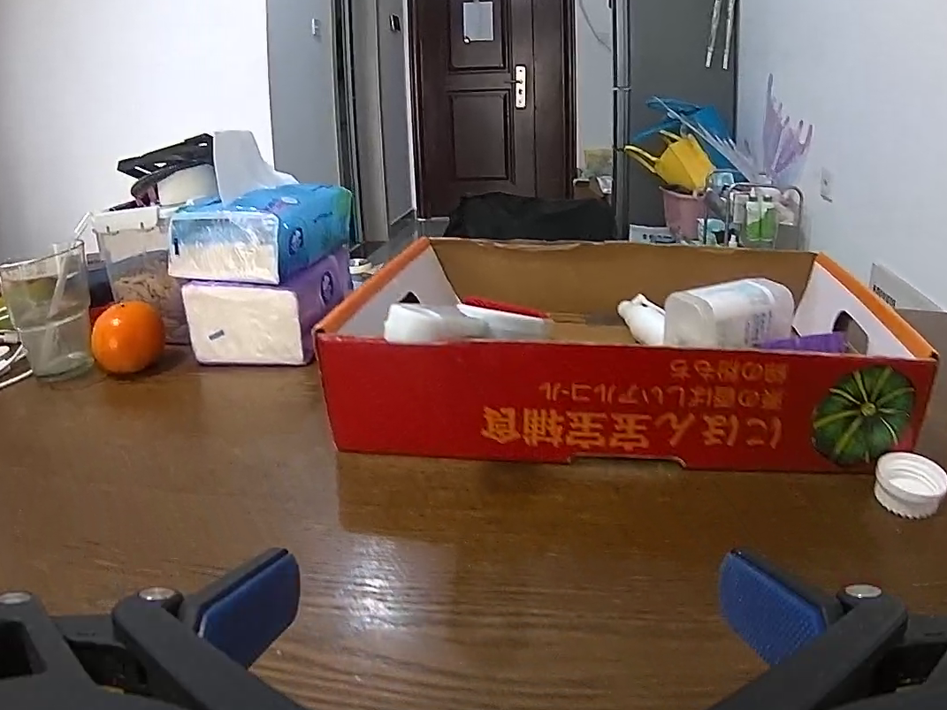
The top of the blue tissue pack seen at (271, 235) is 0.123 metres above the table.
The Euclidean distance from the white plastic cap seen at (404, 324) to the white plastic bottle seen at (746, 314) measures 0.228 metres.
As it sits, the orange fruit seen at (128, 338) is 0.053 metres tall.
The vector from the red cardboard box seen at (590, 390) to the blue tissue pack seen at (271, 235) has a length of 0.263 metres.
